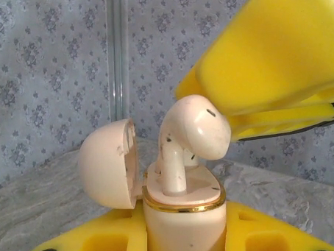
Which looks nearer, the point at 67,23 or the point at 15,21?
the point at 15,21

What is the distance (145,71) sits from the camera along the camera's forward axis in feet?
2.563

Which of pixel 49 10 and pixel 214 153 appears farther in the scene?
pixel 49 10

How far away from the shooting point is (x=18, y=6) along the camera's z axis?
52.7cm

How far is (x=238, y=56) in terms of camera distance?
0.062 meters

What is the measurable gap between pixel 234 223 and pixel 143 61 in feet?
2.389

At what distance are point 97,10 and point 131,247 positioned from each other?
2.411 ft

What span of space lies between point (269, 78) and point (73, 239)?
0.197 ft

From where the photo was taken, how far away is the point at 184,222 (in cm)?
7.0

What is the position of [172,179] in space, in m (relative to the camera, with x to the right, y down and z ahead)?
(0.001, 0.014, 0.075)

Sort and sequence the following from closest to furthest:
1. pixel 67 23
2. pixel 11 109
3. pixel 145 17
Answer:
pixel 11 109, pixel 67 23, pixel 145 17

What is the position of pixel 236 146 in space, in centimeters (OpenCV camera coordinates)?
(17.6, 5.3, 72.8)

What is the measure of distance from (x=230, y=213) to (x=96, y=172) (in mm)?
39

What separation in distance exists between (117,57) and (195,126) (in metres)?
0.758

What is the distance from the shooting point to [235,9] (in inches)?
24.60

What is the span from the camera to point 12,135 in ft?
1.873

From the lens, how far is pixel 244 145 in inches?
28.22

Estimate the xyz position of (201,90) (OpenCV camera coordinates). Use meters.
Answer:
(0.009, -0.009, 0.072)

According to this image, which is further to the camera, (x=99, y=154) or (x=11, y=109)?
(x=11, y=109)

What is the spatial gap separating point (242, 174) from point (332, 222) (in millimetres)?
187

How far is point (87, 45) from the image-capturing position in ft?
2.318

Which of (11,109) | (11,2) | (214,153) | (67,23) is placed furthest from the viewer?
(67,23)

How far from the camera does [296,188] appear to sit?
572 millimetres
